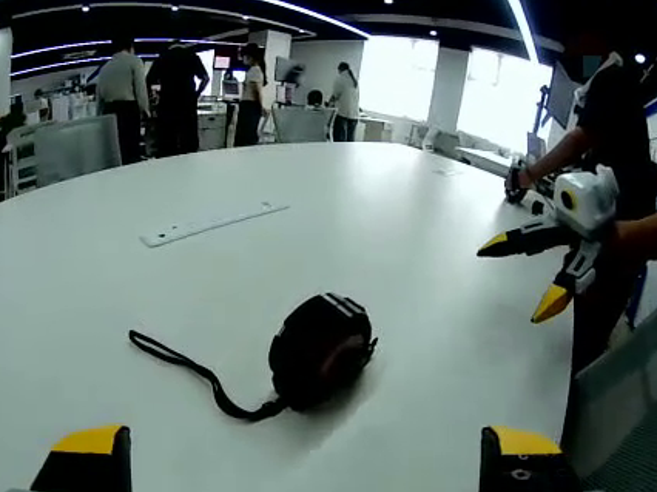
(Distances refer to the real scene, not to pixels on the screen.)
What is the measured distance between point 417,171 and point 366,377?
3.736 ft

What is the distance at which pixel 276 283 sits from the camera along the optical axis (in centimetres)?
40.5

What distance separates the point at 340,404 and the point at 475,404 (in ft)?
0.44

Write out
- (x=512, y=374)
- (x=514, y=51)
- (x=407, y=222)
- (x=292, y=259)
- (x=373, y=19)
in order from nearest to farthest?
(x=512, y=374)
(x=292, y=259)
(x=407, y=222)
(x=514, y=51)
(x=373, y=19)

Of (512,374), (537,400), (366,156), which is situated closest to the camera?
(537,400)

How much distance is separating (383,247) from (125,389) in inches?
17.43

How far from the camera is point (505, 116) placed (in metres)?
4.91

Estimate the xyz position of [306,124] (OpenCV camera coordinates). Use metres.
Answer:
(-0.177, -1.003, 2.538)

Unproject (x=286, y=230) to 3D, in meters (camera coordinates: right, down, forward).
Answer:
(-0.073, -0.027, 0.557)

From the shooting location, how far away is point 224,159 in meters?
1.02

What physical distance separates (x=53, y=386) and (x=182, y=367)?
138mm

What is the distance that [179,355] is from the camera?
0.878 ft

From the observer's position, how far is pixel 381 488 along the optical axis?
18.5 centimetres

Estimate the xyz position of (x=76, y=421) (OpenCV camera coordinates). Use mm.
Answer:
(-210, 137, 178)

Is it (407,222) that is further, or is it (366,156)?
(366,156)

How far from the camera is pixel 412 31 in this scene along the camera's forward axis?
5420 mm

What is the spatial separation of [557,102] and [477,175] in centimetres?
81.3

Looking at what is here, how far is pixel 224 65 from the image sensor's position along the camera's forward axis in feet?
11.49

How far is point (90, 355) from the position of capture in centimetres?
24.3

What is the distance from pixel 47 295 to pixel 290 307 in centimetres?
32.7

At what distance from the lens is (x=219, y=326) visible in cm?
31.8

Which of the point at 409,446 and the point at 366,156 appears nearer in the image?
the point at 409,446
